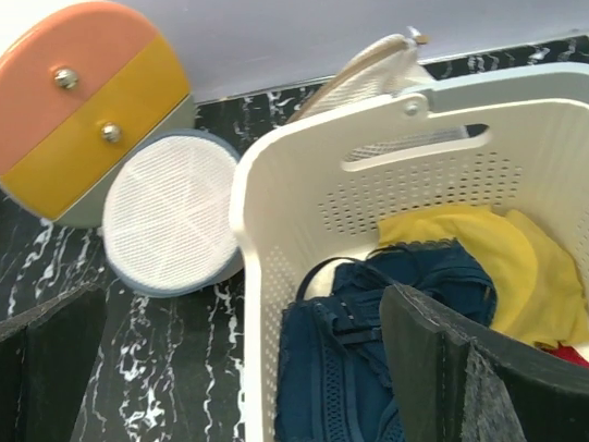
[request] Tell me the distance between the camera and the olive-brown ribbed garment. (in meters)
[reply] There isn't an olive-brown ribbed garment in this view.
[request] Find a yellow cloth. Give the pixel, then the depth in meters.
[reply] (x=502, y=257), 0.406 meters
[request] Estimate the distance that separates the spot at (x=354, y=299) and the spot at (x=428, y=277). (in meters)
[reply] I get 0.066 meters.
